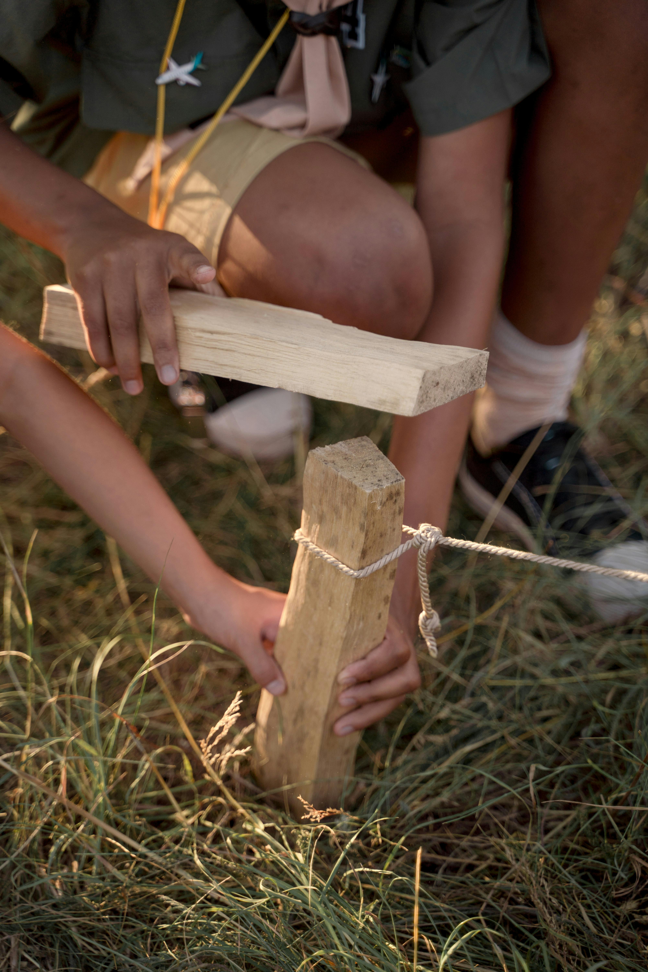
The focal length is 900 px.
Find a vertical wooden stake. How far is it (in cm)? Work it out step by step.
Location: (330, 617)
Endpoints: (292, 810), (365, 436)
Apparent size = √((365 − 292)² + (810 − 436)²) = 381 px
True size ≈ 25.6 cm
Depth = focal length × true size / apparent size = 900 × 25.6 / 381 = 60.5 cm
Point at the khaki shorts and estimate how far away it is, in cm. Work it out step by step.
Location: (200, 181)
Endpoints: (97, 190), (359, 155)
Apparent size = √((359 − 97)² + (190 − 155)²) = 264 px
True size ≈ 22.6 cm
Depth = focal length × true size / apparent size = 900 × 22.6 / 264 = 77.0 cm
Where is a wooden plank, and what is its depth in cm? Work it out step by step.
Location: (293, 351)
Endpoints: (45, 308), (480, 382)
Apparent size = √((480 − 45)² + (382 − 308)²) = 441 px
True size ≈ 27.6 cm
Depth = focal length × true size / apparent size = 900 × 27.6 / 441 = 56.3 cm
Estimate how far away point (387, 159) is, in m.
0.935
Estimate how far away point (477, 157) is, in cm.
77.5
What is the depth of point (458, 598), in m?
0.877
